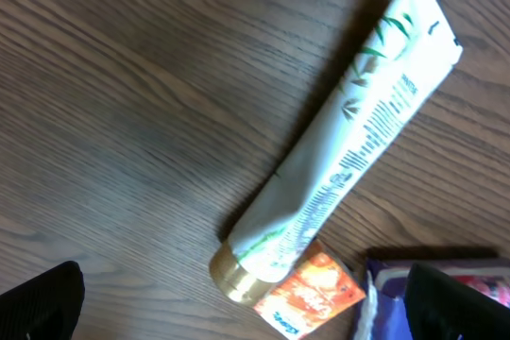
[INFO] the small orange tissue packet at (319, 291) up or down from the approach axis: down
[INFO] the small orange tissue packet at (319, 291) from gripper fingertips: 160 millimetres
